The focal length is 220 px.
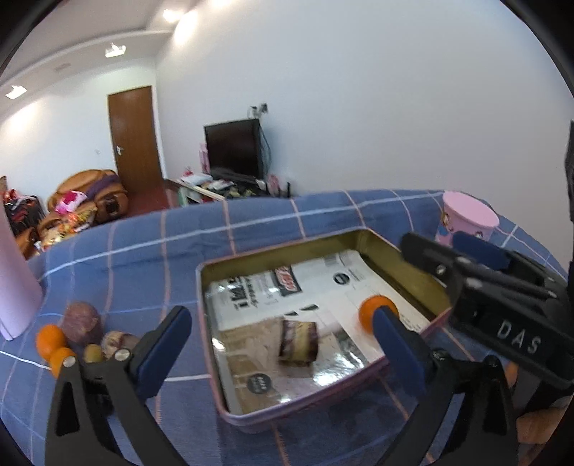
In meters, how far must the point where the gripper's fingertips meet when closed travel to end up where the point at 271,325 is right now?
0.08

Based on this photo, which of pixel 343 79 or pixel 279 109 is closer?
pixel 343 79

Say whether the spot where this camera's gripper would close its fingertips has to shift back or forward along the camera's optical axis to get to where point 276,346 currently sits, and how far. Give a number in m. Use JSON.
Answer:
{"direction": "forward", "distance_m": 0.045}

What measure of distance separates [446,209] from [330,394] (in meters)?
0.29

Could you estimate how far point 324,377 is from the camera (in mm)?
147

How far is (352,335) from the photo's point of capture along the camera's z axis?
0.18 metres

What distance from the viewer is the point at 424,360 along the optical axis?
0.06 meters

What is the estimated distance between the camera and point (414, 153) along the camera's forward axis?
825 millimetres

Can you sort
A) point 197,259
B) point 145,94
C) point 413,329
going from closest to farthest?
1. point 413,329
2. point 197,259
3. point 145,94

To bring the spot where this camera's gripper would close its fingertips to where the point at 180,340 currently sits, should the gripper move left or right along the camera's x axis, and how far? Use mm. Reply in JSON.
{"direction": "left", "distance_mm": 47}

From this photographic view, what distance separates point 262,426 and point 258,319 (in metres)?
0.11

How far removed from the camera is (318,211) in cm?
29.2

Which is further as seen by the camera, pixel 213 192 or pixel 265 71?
pixel 213 192

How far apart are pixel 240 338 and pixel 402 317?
157 mm

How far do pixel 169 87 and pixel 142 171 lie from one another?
1.69m

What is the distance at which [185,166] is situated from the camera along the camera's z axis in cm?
283.1

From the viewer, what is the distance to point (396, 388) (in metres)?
0.13

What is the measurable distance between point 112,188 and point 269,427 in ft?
11.40

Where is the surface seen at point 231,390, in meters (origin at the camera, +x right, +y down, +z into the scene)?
(-0.037, 0.110, 0.137)

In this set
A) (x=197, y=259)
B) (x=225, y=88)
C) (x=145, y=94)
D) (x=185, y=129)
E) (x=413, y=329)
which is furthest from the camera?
(x=145, y=94)

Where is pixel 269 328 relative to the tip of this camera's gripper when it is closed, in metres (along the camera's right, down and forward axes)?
(-0.010, 0.042, 0.063)

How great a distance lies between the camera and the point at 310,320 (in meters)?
0.20

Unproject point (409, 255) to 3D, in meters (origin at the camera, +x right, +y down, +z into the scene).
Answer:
(0.077, 0.006, 0.115)

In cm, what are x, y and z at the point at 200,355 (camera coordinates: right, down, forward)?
(-7.0, 9.7, 16.6)

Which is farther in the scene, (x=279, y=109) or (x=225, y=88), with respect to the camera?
(x=225, y=88)

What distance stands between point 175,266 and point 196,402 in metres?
0.17

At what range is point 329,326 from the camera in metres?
0.19
